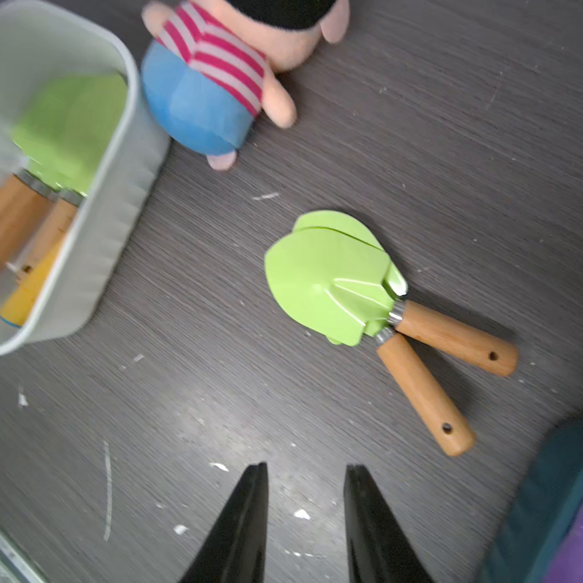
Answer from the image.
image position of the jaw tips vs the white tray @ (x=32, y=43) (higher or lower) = lower
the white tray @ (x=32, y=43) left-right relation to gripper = left
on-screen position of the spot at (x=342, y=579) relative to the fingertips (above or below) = below
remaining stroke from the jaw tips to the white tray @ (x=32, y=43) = 26.8 cm
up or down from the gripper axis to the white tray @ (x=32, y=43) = up
